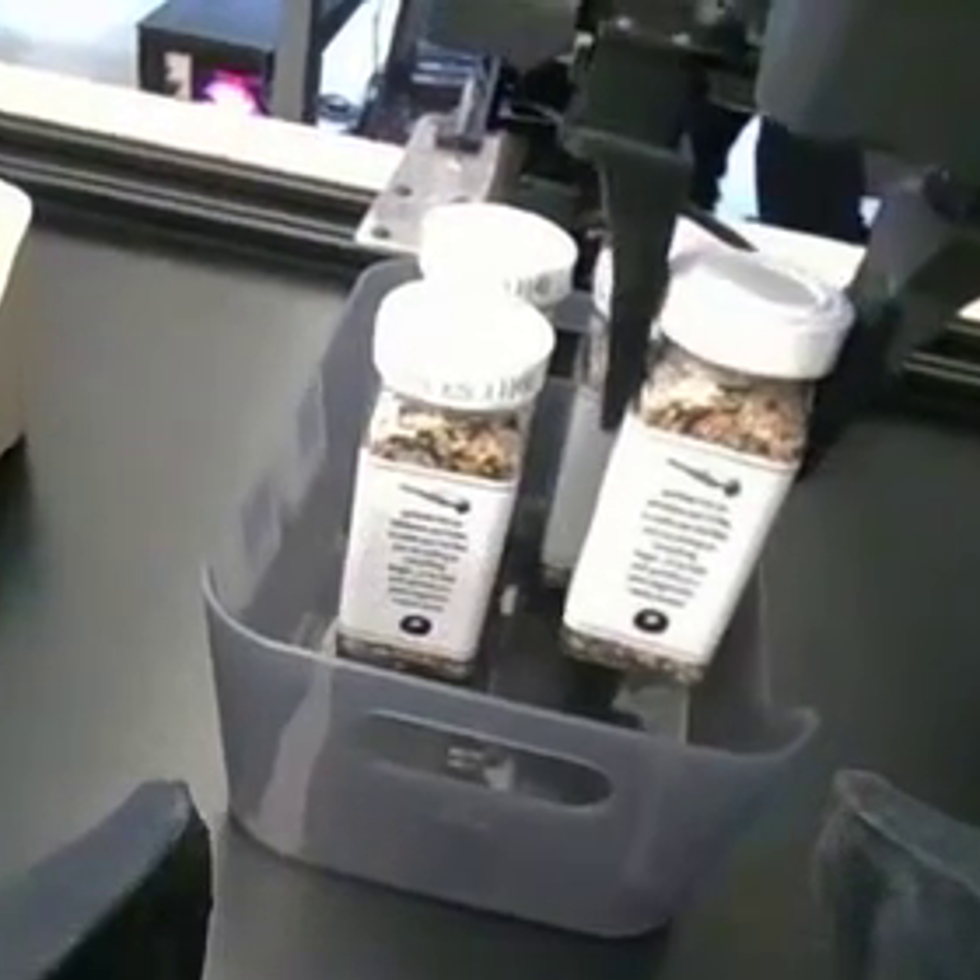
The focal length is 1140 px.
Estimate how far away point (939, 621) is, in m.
0.41
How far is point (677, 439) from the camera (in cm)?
27.2
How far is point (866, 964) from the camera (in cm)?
9.5
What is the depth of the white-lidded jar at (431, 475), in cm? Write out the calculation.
True size ≈ 4.0 cm
Endpoints: (360, 462), (515, 491)
Size in pixels = sqrt((515 - 360)^2 + (491 - 462)^2) = 158 px
Distance from the camera = focal length * true size / size in pixels = 1140 * 4.0 / 158 = 28.9 cm
